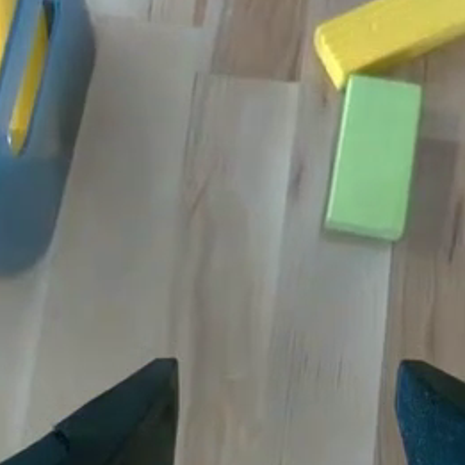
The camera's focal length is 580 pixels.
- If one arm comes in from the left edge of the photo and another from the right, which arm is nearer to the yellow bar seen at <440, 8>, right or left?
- Right.
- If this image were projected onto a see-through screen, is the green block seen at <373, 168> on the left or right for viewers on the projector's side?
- Right.
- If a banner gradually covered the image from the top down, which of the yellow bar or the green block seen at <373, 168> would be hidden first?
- The yellow bar.
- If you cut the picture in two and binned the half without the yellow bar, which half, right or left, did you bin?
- Left.
